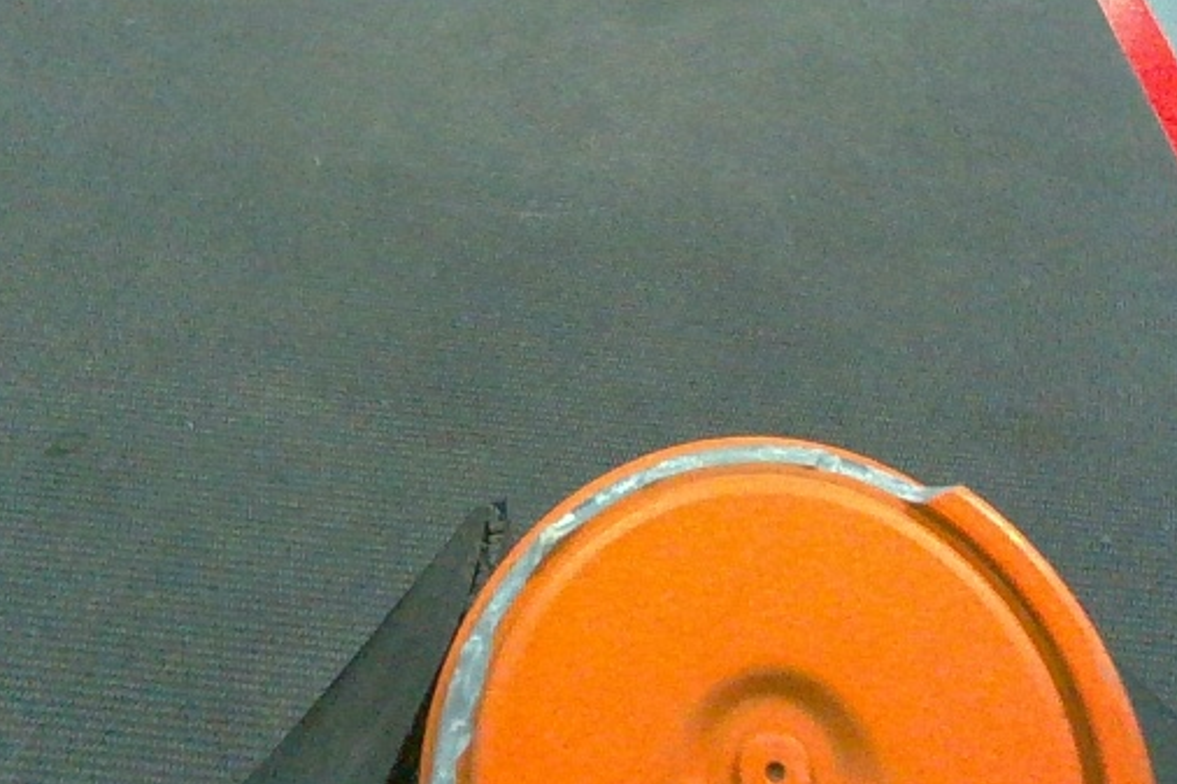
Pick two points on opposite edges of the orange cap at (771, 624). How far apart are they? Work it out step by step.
Real size ≈ 4.5 cm
Edge pixels: (461, 624), (1092, 624)
Apparent size = 1092 - 461 = 631 px
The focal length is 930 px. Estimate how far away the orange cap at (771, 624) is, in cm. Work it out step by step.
Depth = focal length · real size / apparent size = 930 · 4.5 / 631 = 6.6 cm
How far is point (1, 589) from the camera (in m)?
0.236
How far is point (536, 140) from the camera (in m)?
0.367
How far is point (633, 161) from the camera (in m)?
0.362
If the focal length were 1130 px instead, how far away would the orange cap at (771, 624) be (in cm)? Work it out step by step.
Depth = focal length · real size / apparent size = 1130 · 4.5 / 631 = 8.1 cm
